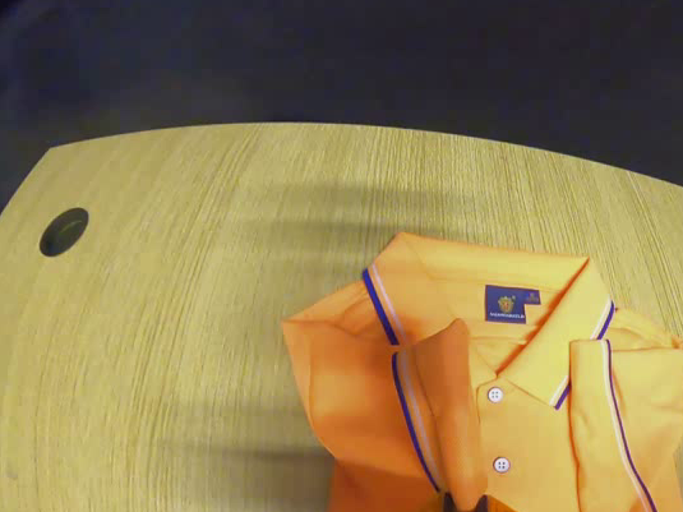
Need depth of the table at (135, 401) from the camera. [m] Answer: 0.233 meters
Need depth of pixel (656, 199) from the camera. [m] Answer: 0.336 meters
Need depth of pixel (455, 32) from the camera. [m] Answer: 0.279 meters
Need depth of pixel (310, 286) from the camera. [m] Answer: 0.285 meters
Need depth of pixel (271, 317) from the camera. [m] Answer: 0.270 meters
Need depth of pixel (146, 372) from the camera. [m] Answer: 0.247 meters
